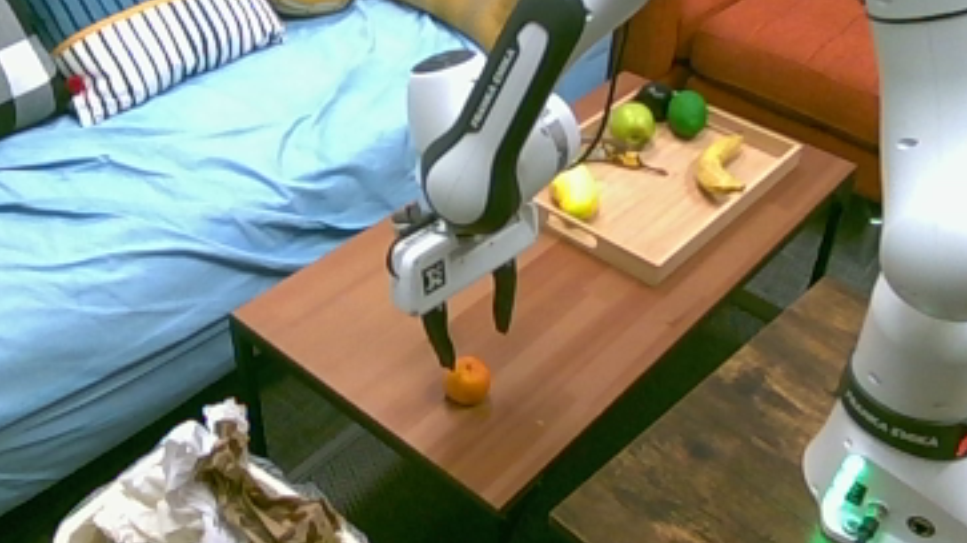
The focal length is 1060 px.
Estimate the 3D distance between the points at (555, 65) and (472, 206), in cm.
15.3
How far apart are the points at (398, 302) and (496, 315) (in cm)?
16.8
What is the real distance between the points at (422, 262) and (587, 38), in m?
0.322
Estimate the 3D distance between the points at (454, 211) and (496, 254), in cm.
21.6
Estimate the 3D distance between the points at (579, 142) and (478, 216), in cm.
14.9
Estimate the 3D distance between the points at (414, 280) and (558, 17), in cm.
34.6
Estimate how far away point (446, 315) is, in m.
1.137
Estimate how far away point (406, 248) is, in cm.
107.8
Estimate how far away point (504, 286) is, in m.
1.194
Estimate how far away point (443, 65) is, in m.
1.028
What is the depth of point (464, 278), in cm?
113.2
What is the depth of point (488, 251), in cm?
114.9
